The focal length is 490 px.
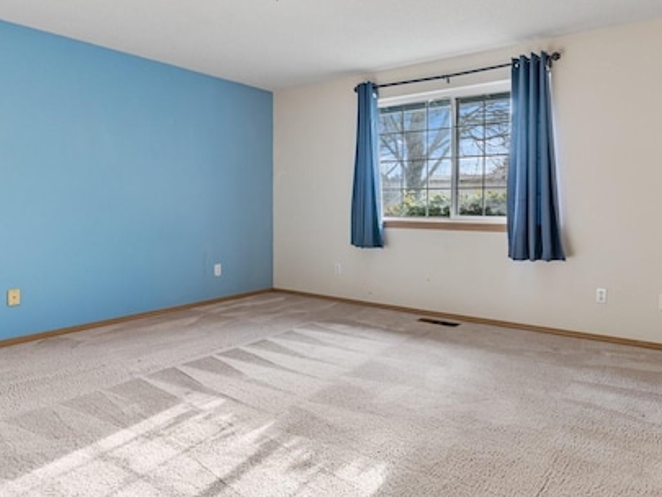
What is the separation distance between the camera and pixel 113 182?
4.33 metres

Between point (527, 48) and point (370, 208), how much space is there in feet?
6.38

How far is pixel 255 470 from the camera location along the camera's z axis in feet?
6.51

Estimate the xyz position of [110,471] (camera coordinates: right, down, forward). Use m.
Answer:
(-0.81, 0.83, 2.02)

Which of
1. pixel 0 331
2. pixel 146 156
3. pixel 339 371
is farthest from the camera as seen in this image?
pixel 146 156

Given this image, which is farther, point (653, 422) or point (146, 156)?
point (146, 156)

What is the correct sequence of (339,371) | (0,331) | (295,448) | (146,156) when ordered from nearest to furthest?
(295,448)
(339,371)
(0,331)
(146,156)

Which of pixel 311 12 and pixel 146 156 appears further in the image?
pixel 146 156

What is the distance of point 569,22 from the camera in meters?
3.19

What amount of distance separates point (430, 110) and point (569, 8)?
1.62 meters

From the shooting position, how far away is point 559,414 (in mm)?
2334

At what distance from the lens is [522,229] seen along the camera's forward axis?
3.64 meters

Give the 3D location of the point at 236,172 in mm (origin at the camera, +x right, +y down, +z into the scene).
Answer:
(-977, -812, 5289)

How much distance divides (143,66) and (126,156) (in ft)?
2.66

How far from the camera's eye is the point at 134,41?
3957 millimetres

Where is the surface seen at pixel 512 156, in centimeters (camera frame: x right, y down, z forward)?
(143, -73, 370)

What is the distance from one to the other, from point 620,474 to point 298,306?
3436mm

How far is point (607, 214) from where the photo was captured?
3.39m

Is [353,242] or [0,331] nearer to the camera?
[0,331]

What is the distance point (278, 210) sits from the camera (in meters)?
5.68

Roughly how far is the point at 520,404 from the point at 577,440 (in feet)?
1.34

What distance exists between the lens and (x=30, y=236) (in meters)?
3.88

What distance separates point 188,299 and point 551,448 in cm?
374
